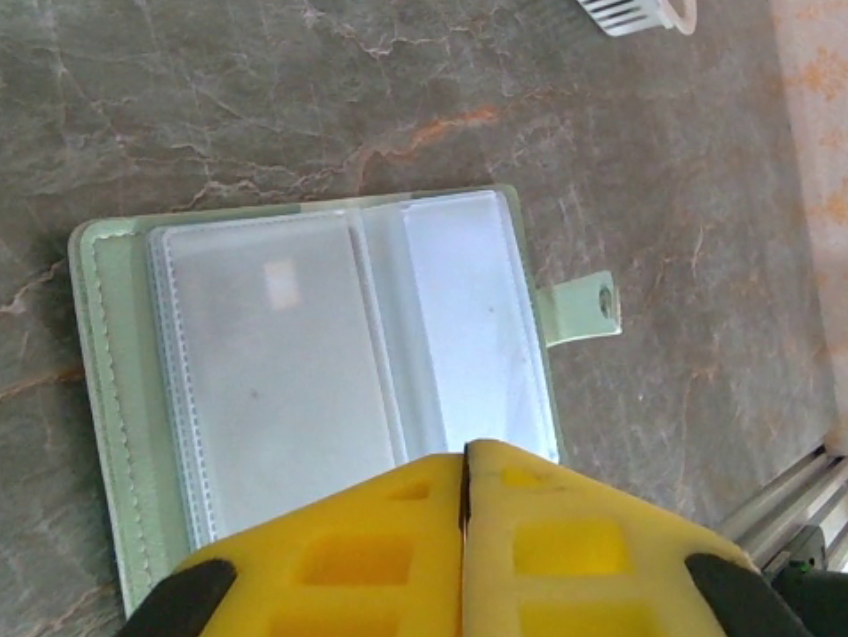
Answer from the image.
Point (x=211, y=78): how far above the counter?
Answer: Relative to the counter, the height of point (x=211, y=78) is 0.0 centimeters.
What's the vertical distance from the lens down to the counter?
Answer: The lens's height over the counter is 14.1 centimeters.
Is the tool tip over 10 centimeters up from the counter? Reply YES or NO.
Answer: NO
